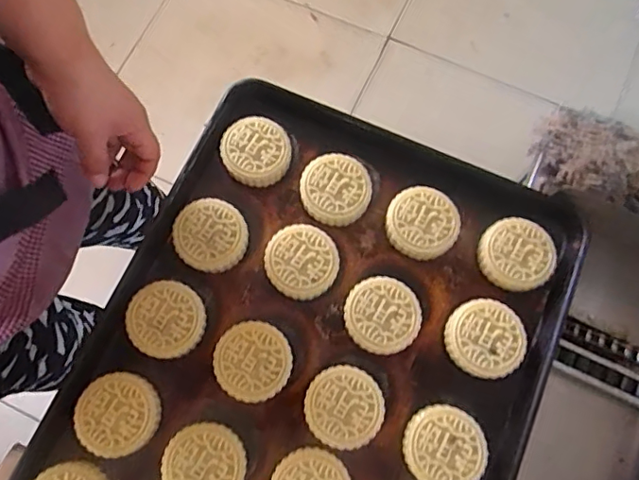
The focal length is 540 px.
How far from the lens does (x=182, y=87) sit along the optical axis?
135.1 centimetres

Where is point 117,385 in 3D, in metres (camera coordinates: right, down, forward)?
(-0.183, 0.132, 0.485)

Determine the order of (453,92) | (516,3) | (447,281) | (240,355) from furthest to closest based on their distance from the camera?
1. (516,3)
2. (453,92)
3. (447,281)
4. (240,355)

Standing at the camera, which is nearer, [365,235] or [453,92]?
[365,235]

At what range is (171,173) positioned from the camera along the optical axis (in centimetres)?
130.7

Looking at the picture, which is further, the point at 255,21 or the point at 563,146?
the point at 255,21

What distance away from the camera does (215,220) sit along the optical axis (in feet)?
1.725

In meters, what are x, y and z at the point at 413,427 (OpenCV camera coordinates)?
(0.085, 0.169, 0.483)

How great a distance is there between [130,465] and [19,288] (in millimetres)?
214

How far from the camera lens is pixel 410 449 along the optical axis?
0.477 meters

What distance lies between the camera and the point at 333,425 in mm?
479

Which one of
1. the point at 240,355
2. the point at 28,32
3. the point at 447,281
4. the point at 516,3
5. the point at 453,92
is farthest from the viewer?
the point at 516,3

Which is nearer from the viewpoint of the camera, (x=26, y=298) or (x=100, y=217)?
(x=26, y=298)

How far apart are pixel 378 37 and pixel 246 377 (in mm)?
1125

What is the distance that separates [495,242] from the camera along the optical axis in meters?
0.528

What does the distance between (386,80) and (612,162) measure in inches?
33.82

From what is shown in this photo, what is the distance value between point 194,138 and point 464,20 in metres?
0.924

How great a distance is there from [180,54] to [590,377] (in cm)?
122.3

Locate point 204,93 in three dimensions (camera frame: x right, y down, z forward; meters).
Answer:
(-0.289, -0.370, 1.350)

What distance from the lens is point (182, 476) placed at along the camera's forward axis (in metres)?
0.462

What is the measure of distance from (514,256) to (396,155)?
0.158m

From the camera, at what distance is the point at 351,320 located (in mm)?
505

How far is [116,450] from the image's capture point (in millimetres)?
472
